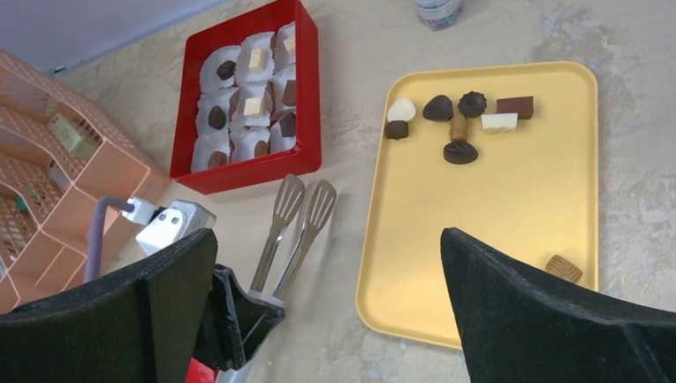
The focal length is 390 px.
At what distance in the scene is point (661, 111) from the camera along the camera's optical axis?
0.370 meters

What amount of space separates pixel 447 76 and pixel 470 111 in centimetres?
6.5

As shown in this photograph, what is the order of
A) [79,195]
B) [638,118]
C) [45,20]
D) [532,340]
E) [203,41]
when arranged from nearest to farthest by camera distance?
1. [532,340]
2. [638,118]
3. [79,195]
4. [203,41]
5. [45,20]

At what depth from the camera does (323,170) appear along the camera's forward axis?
0.496 metres

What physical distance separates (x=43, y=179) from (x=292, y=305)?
574 millimetres

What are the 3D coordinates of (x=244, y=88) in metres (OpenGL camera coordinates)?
(-0.142, 0.155, -0.580)

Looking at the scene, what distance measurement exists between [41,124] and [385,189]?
25.28 inches

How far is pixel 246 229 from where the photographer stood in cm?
51.3

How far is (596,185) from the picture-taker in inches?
14.19

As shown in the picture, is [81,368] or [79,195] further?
[79,195]

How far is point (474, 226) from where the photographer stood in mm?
400

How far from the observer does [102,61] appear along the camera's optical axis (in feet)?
2.615

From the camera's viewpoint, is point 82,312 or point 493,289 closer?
point 82,312

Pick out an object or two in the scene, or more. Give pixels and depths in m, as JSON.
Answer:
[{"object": "yellow tray", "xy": [497, 208], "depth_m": 0.396}]

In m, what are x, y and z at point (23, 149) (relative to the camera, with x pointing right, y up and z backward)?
(-0.584, 0.079, -0.695)

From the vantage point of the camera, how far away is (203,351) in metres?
0.331

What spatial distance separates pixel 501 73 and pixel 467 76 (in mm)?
38

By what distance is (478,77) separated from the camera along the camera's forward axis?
17.73 inches
